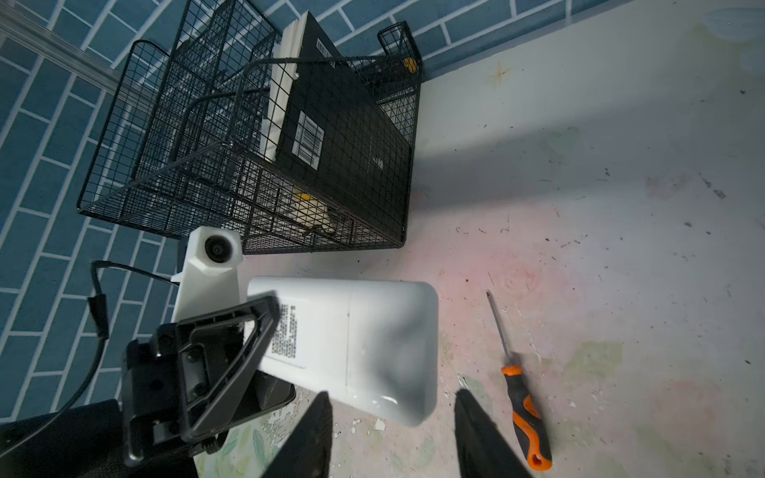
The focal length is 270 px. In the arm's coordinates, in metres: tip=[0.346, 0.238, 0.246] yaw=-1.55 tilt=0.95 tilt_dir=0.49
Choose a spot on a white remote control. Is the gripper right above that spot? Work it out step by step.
White remote control: pixel (373, 331)
Going straight down, the gripper lands at: (407, 399)
Error right in the image ≈ -0.013 m
Error up in the image ≈ 0.024 m
Image right, in the arm's axes = (cos(yaw), sin(yaw)) = (cos(-1.55), sin(-1.55)) = (0.021, -1.000)
Image up, in the arm's axes = (-sin(yaw), cos(yaw)) = (1.000, 0.021)
Move = error right × image right + error up × image up = -0.013 × (0.021, -1.000) + 0.024 × (1.000, 0.021) = (0.024, 0.014) m
Goal = tip + move = (0.346, 0.238) + (0.024, 0.014) = (0.370, 0.252) m
Distance to move = √(0.024² + 0.014²) = 0.028 m
Lined up (within 0.02 m)? 0.028 ≥ 0.02, so no
